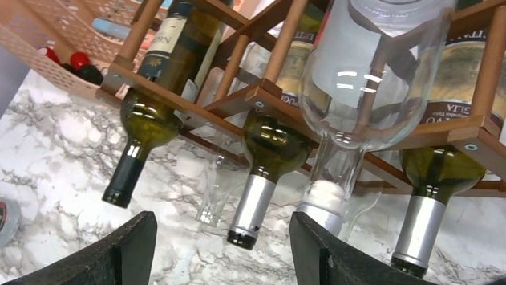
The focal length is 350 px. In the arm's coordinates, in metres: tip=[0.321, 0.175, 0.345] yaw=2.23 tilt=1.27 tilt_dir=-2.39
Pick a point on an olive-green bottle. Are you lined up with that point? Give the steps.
Olive-green bottle: pixel (443, 172)
Where the gripper would land, going straight down: (304, 282)
Gap right in the picture ≈ 0.138 m
Gap up in the picture ≈ 0.072 m
Picture right, in the arm's axes = (cos(yaw), sin(yaw)) = (cos(2.23), sin(2.23)) = (-0.612, 0.790)
Picture up, in the arm's axes = (-sin(yaw), cos(yaw)) = (-0.790, -0.612)
Move = gap right · picture right + gap up · picture up = 0.138 · (-0.612, 0.790) + 0.072 · (-0.790, -0.612) = (-0.141, 0.065) m
New position = tip + move = (0.321, 0.175) + (-0.141, 0.065) = (0.180, 0.240) m
Length of the move = √((-0.141)² + 0.065²) = 0.155 m
Lined up (within 0.02 m)? 0.155 ≥ 0.02, so no
